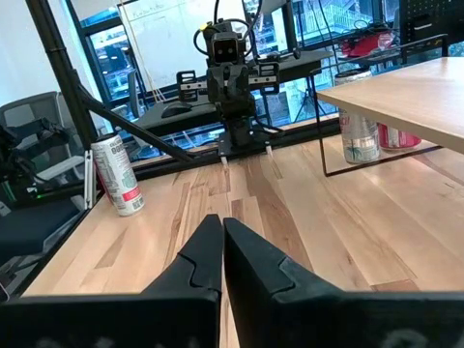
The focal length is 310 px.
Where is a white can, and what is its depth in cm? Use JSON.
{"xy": [116, 172], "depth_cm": 58.3}
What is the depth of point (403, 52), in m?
2.031
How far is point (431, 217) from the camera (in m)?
0.373
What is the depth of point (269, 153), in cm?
73.0
